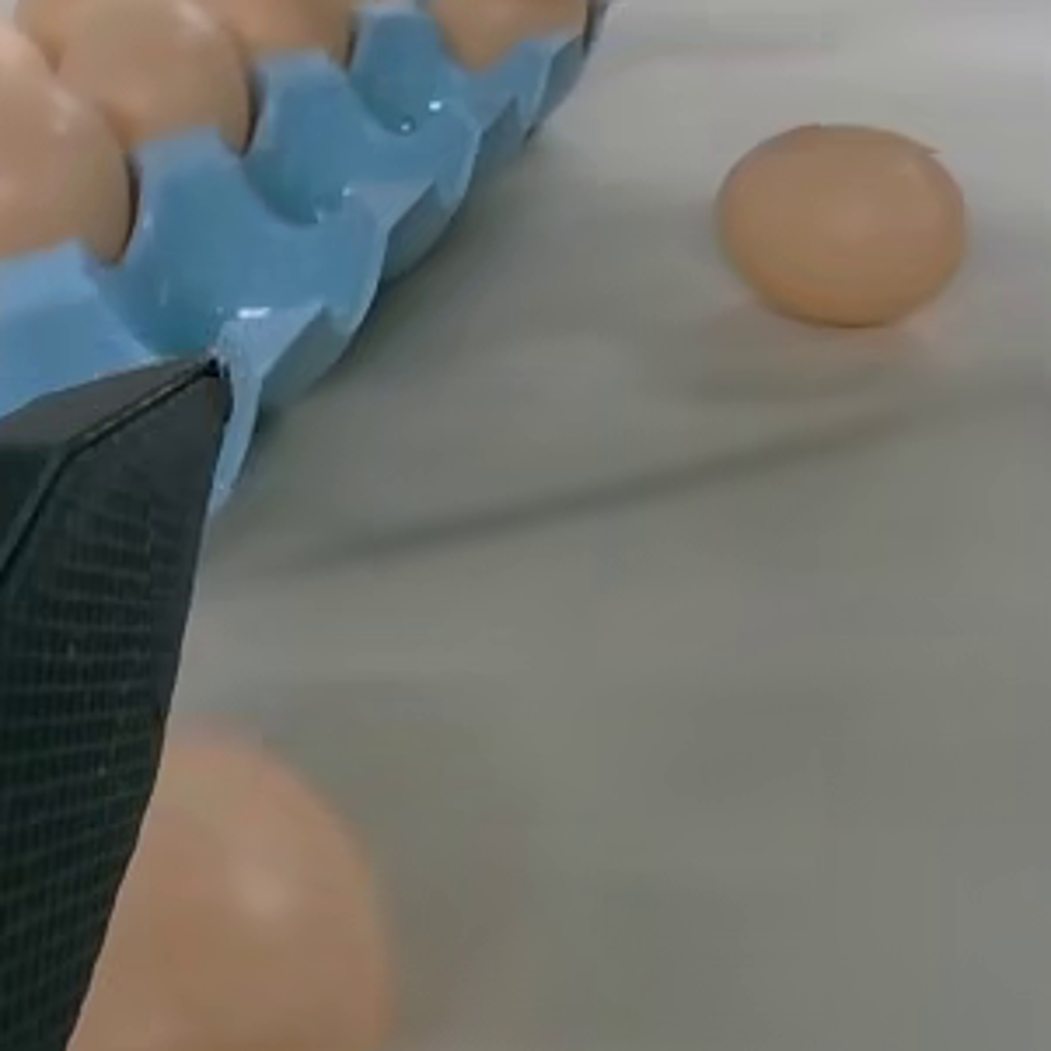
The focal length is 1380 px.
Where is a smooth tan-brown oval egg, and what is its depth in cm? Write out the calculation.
Location: (843, 214)
Edge pixels: (721, 226), (965, 226)
Size in pixels = 965 - 721 = 244 px
True size: about 4.8 cm
Depth = focal length * true size / size in pixels = 1380 * 4.8 / 244 = 27.1 cm
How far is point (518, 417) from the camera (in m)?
0.243
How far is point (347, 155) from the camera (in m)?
0.283
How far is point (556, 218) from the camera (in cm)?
30.9
